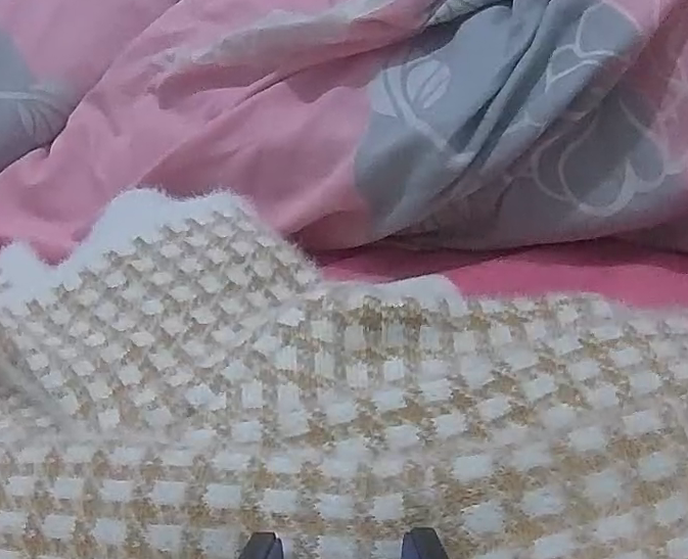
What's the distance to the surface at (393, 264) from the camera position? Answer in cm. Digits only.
30.8

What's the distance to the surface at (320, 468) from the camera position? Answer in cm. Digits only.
16.9

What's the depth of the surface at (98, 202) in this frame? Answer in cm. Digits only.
38.9

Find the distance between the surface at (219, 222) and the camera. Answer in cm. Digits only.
29.8

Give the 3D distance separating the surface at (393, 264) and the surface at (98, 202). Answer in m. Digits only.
0.173

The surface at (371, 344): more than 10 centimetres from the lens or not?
Yes.

